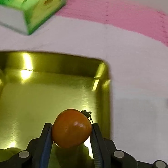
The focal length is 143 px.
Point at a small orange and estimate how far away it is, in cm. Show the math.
Pixel: (72, 128)
Endpoints: (52, 128), (92, 128)
Span in the image = 92 − 52 = 40 px
Real span ≈ 3.1 cm
Distance = focal length × real span / span in the image = 143 × 3.1 / 40 = 11.1 cm
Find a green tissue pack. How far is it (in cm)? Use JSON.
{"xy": [32, 6], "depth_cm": 20.4}
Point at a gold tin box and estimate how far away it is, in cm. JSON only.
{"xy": [8, 96], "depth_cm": 19.4}
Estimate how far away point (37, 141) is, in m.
0.09
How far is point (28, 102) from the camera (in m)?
0.19
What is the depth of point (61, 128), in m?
0.10
